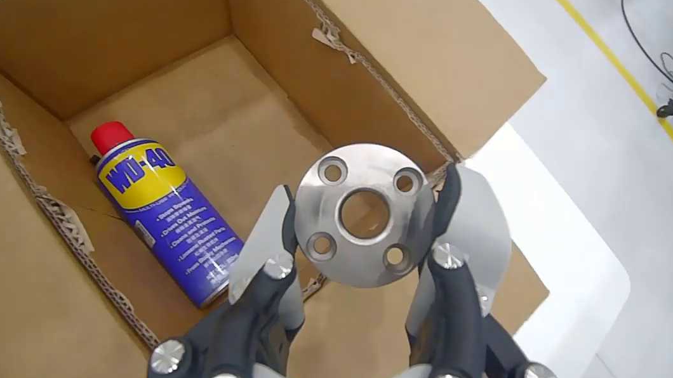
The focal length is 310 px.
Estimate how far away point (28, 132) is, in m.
0.20
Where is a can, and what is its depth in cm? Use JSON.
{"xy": [148, 188], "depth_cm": 25.9}
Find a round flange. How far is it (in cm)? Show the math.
Position in the image: (353, 257)
Edge pixels: (362, 286), (366, 143)
Apparent size = sqrt((366 - 362)^2 + (286 - 143)^2) = 143 px
Real size ≈ 5.6 cm
Depth = focal length * real size / apparent size = 310 * 5.6 / 143 = 12.1 cm
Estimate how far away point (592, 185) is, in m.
1.39
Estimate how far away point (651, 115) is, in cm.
166.8
